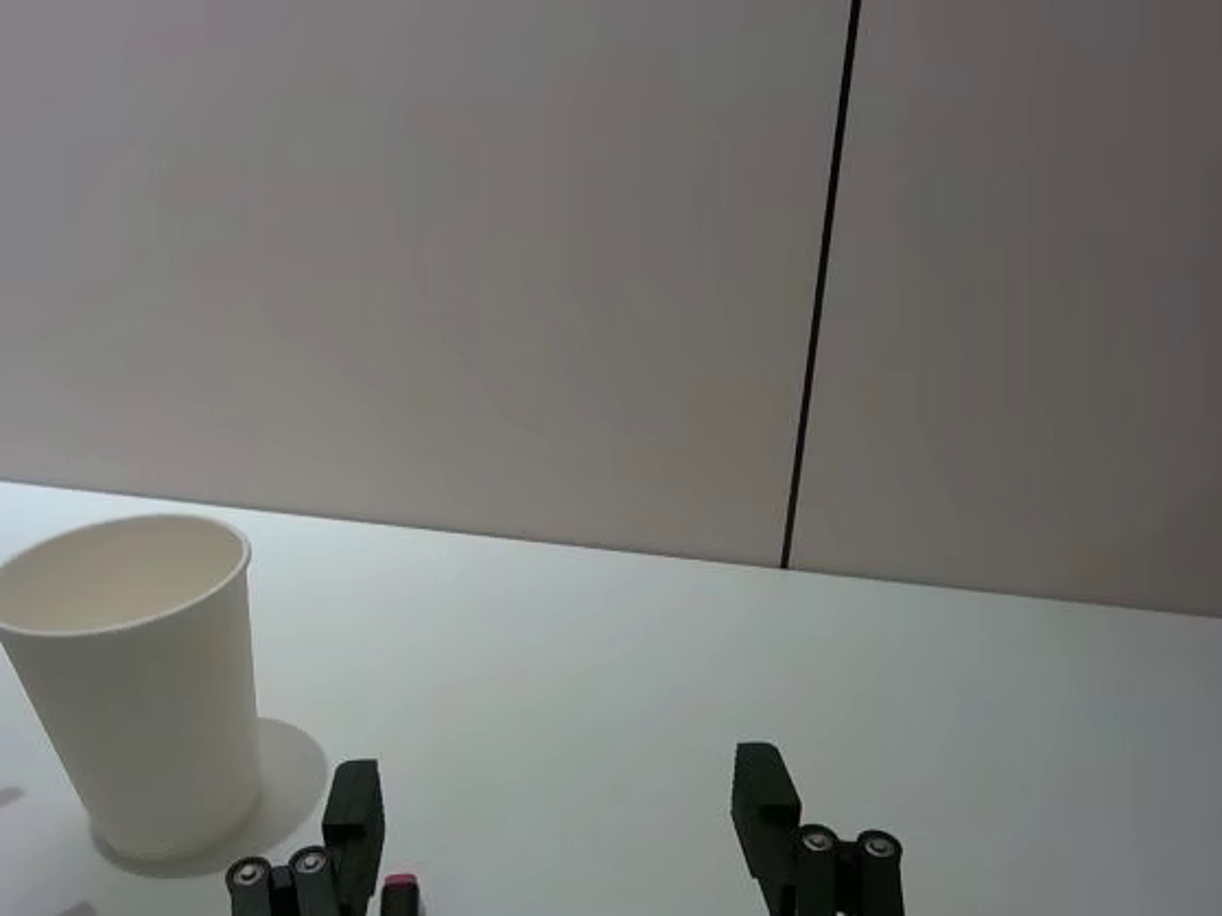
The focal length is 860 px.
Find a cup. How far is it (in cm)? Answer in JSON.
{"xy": [130, 680], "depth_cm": 27.6}
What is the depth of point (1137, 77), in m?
0.360
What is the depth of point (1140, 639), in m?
0.434
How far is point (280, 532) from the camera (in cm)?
55.9
